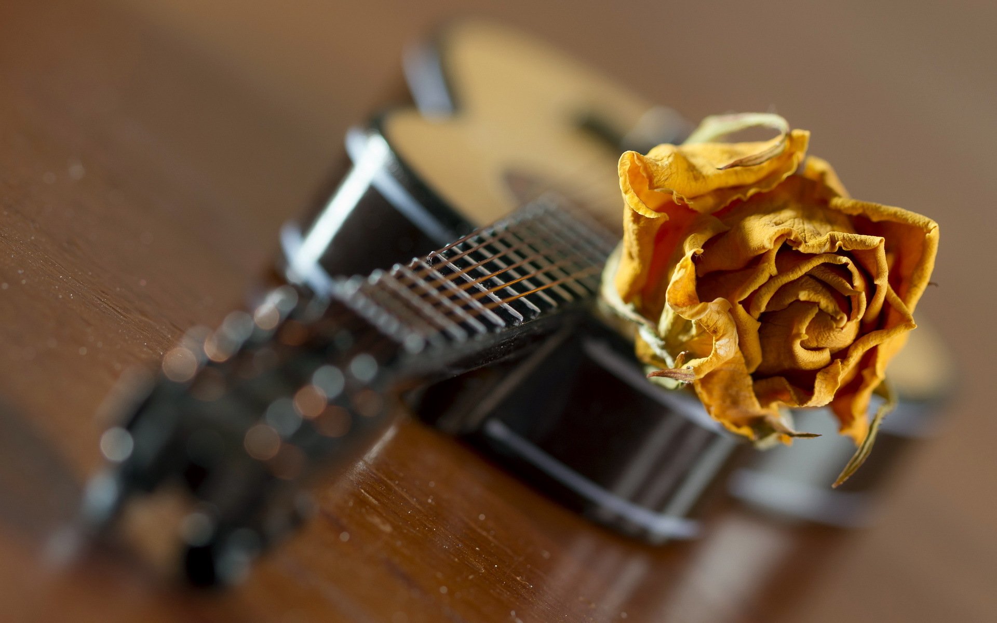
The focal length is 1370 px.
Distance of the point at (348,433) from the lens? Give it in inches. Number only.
6.1

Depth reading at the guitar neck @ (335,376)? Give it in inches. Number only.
6.3

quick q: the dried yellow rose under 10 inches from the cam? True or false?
true

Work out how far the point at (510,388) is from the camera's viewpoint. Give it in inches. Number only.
7.7

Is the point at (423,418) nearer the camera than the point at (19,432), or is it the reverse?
point at (19,432)

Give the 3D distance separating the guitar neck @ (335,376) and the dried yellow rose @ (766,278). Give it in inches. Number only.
2.0

